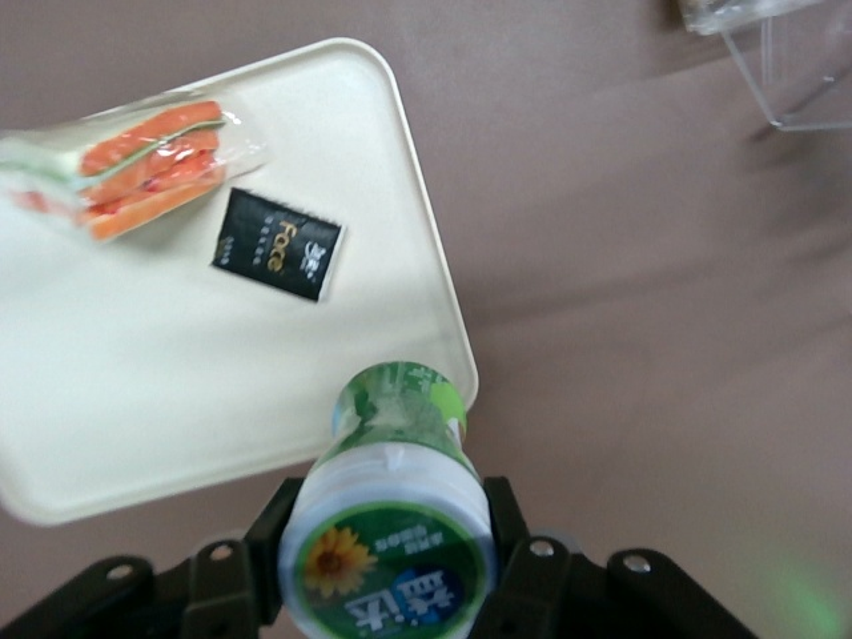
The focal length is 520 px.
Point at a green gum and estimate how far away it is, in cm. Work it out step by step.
Position in the image: (397, 466)
Opposite edges: (296, 500), (487, 500)
Size in the image = 487 - 296 = 191 px
True size ~ 4.6 cm
Distance from the camera = focal length * true size / size in the image = 520 * 4.6 / 191 = 12.5 cm
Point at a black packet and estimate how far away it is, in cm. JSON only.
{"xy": [277, 245], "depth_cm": 32.0}
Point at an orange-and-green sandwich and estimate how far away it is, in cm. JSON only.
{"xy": [140, 163], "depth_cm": 27.7}
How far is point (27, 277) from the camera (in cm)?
35.2
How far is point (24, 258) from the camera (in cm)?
34.8
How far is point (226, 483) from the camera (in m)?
0.398
